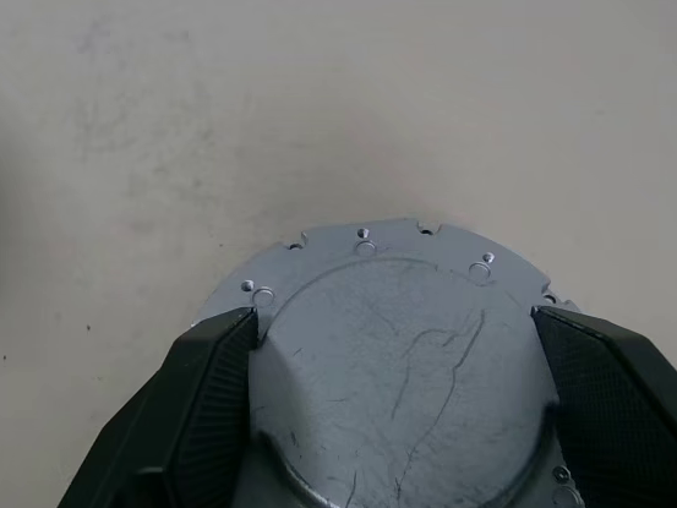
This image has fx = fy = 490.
So how far away from us is point (429, 454) in this picture?
Close to 79 mm.

How far away from the viewer does point (538, 502) sit?
Around 78 mm.

How far is point (119, 67) from where the picture was taken?
The depth is 212 mm.

How far is point (339, 392) from where the picture was taken?
Its depth is about 86 mm.

If I drew a straight line from point (119, 67) to point (512, 429), how long would it be?
The distance is about 211 mm.

Point (512, 429) and point (145, 186): which one is nearer to the camera?
Point (512, 429) sits closer.

how far away is point (573, 482) from the camera in this shot
The depth is 80 mm.

